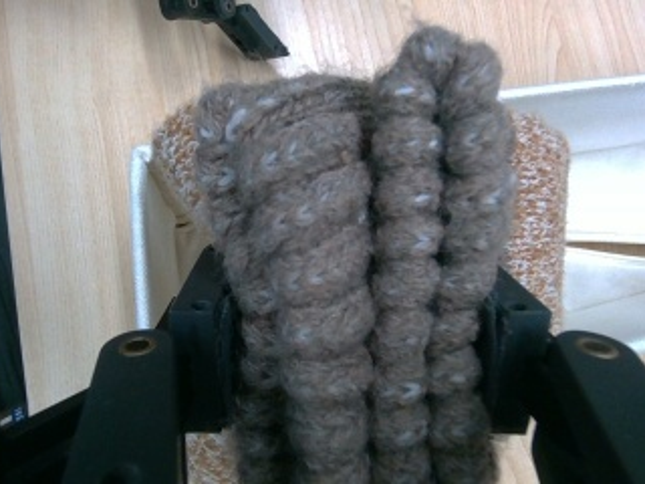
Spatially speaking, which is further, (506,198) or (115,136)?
(115,136)

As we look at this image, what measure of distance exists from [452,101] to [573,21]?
12.57 inches

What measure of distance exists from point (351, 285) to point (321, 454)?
0.028 m

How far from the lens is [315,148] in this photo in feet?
0.232

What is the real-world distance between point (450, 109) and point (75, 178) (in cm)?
22.3

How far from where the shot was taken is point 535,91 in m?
0.179

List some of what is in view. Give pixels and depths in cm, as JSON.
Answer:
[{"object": "speckled orange-tan knit", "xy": [541, 202], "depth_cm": 11.2}]

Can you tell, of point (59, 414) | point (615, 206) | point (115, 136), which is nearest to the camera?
point (59, 414)

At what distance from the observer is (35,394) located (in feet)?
0.694

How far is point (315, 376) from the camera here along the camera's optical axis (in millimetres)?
69

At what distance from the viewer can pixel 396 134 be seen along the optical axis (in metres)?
0.071

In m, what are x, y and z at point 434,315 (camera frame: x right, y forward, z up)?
(0.019, 0.077, -0.013)

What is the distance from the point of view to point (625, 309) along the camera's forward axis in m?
0.271

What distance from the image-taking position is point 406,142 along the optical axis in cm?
7.1

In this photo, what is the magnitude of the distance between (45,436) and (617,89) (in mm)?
232

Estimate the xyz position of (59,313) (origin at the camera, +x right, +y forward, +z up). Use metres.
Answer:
(-0.136, 0.219, -0.037)

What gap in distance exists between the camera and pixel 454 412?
77 millimetres

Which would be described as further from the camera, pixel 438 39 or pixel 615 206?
pixel 615 206
